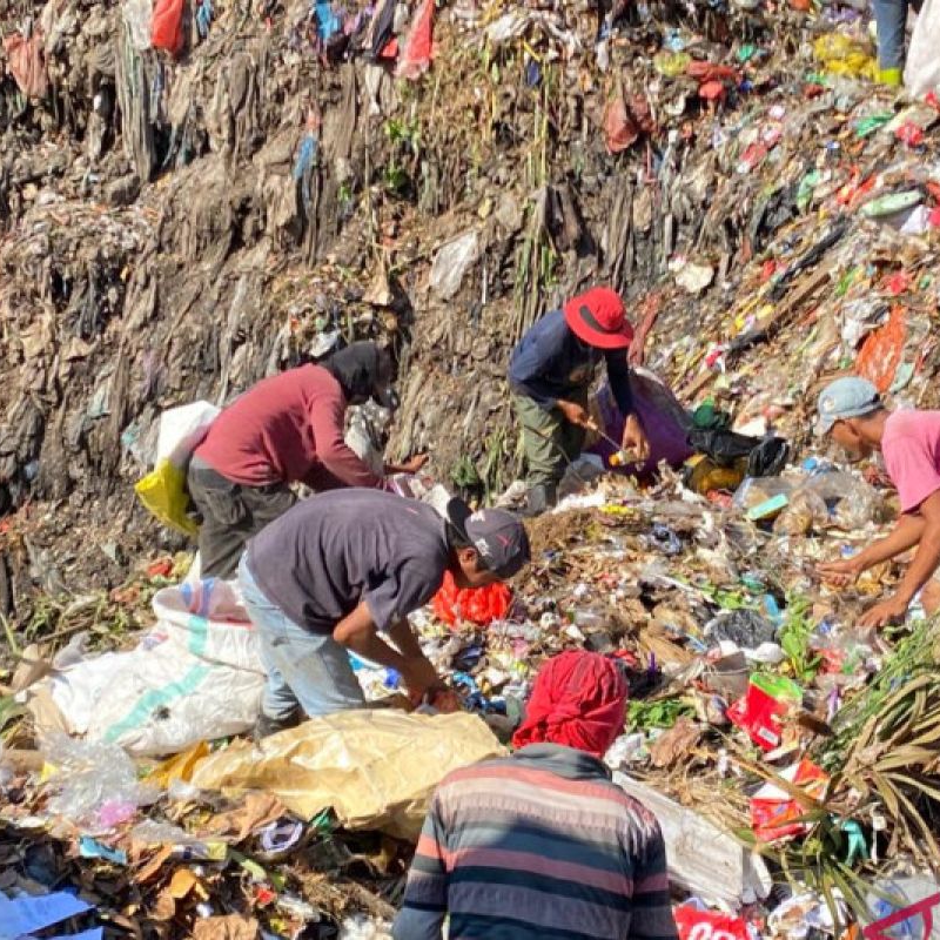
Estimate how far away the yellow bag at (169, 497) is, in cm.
601.2
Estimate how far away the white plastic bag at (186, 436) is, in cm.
601.2
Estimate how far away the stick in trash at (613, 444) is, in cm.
727.3
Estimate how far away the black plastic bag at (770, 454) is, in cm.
725.4
